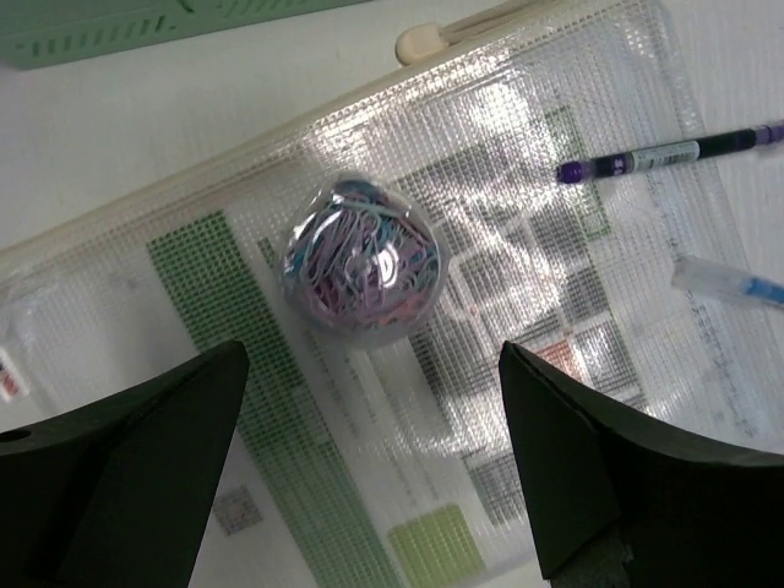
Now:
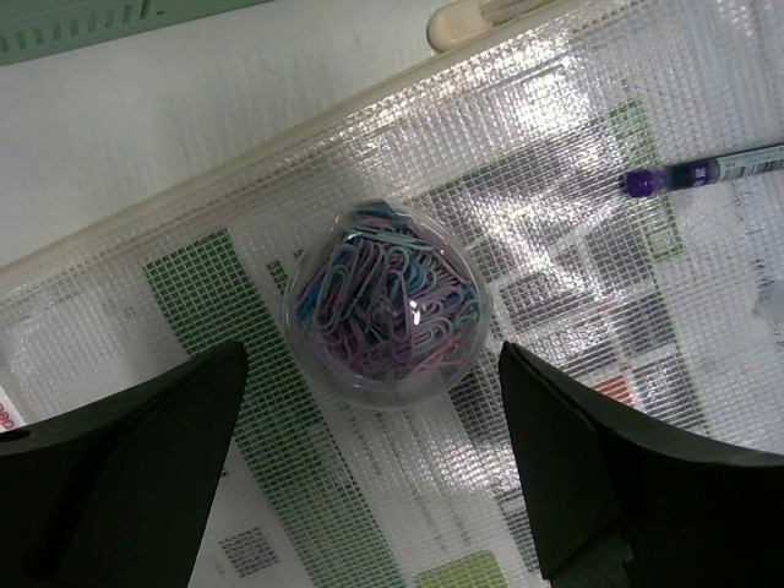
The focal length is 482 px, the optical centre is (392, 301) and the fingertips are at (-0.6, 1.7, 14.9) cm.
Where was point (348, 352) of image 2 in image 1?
[329, 303]
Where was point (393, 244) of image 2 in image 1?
[368, 210]
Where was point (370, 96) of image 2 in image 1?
[348, 98]
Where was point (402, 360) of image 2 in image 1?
[374, 310]
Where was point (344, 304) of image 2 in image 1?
[326, 262]
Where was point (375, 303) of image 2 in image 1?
[352, 260]
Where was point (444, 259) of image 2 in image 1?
[410, 225]
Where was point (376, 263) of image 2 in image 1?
[353, 227]
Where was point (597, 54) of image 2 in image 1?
[532, 68]
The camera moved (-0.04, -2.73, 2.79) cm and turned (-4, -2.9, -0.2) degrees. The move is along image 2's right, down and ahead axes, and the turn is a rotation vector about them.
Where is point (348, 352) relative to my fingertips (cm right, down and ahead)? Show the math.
In image 1: (329, 303)
Lens distortion: small
Without the rotation = (329, 303) rotated by (4, 2.9, 0.2) degrees = (354, 269)
Disparity in y = 269 - 352 = -83 px
Pixels from centre = 269 - 301 = -32 px
Depth = (focal length * move down - pixels from centre * move ahead) / disparity = (482 * (-2.73) - (-32) * 2.79) / (-83) = (-1315.86 - (-89.28)) / (-83) = -1226.58 / (-83) = 14.8 cm
Right of the camera = (x - centre x) * depth / focal length = (348 - 392) * 14.8 / 482 = -1.4 cm
Down from the camera = (y - centre y) * depth / focal length = (352 - 301) * 14.8 / 482 = 1.6 cm
From the fingertips = (right, down, depth) - fingertips = (-1.4, 1.6, 14.8) - (-0.6, 1.7, 14.9) = (-0.8, -0.1, -0.1) cm
Between the fingers? yes
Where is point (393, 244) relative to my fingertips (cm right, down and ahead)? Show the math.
In image 1: (368, 210)
Lens distortion: small
Without the rotation = (368, 210) rotated by (4, 2.9, 0.2) degrees = (393, 175)
Disparity in y = 175 - 244 = -69 px
Pixels from centre = 175 - 301 = -126 px
Depth = (focal length * move down - pixels from centre * move ahead) / disparity = (482 * (-2.73) - (-126) * 2.79) / (-69) = (-1315.86 - (-351.54)) / (-69) = -964.32 / (-69) = 14.0 cm
Right of the camera = (x - centre x) * depth / focal length = (393 - 392) * 14.0 / 482 = 0.0 cm
Down from the camera = (y - centre y) * depth / focal length = (244 - 301) * 14.0 / 482 = -1.7 cm
From the fingertips = (right, down, depth) - fingertips = (0.0, -1.7, 14.0) - (-0.6, 1.7, 14.9) = (0.6, -3.4, -0.9) cm
Between the fingers? no
